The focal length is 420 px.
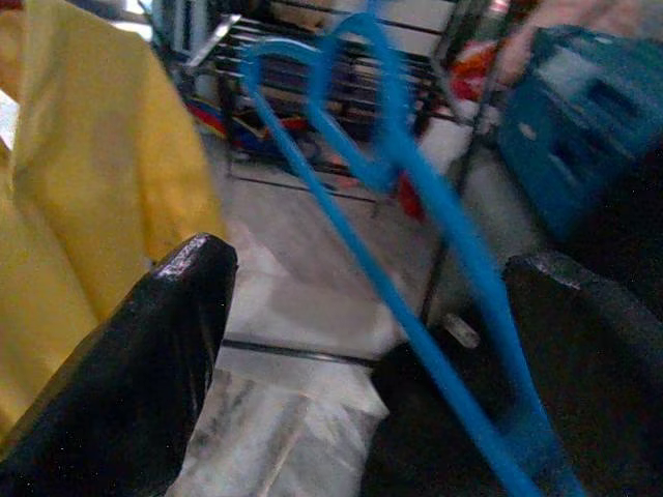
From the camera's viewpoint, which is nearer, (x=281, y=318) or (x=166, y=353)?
(x=166, y=353)

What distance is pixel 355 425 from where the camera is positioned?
81.4 cm

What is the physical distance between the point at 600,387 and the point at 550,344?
0.014 metres

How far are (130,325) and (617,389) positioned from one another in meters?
0.075

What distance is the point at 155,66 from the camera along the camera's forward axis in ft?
1.256

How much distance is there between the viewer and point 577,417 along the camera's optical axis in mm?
73

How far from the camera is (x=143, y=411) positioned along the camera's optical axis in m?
0.061

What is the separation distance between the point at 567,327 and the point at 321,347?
2.823 ft

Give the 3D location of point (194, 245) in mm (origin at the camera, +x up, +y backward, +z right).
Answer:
(-1, -86, -29)

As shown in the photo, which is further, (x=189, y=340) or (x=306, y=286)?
(x=306, y=286)

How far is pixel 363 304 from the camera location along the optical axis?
1.012 metres

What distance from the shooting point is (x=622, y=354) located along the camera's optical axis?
0.063 metres

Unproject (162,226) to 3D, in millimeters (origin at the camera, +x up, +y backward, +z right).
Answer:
(17, -415, -170)

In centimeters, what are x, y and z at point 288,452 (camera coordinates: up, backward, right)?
(-38.2, -75.7, -8.1)

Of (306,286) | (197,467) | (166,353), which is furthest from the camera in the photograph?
(306,286)

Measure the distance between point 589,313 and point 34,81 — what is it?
0.317m

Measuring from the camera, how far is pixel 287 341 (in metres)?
0.903

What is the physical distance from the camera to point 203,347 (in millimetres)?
78

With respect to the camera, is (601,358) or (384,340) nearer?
(601,358)

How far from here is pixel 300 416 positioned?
31.68 inches

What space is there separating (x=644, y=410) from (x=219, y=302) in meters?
0.074

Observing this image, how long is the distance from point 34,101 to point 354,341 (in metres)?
0.782

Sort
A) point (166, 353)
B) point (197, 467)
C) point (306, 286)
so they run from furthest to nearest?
point (306, 286)
point (197, 467)
point (166, 353)
